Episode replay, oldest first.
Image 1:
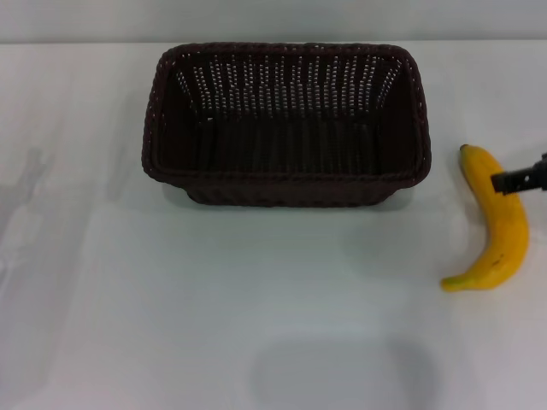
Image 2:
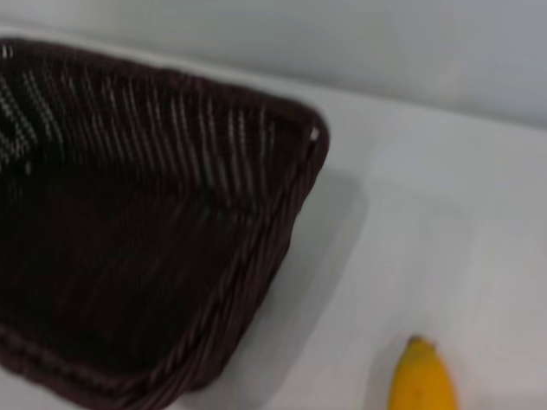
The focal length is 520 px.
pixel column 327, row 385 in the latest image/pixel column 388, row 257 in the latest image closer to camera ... pixel column 327, row 385 in the latest image
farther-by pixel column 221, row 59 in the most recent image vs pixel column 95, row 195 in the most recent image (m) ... 0.11
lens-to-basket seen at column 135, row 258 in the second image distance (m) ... 0.43
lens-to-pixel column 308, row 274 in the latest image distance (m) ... 0.41
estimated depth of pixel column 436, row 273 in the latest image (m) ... 0.40
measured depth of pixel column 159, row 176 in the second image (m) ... 0.47
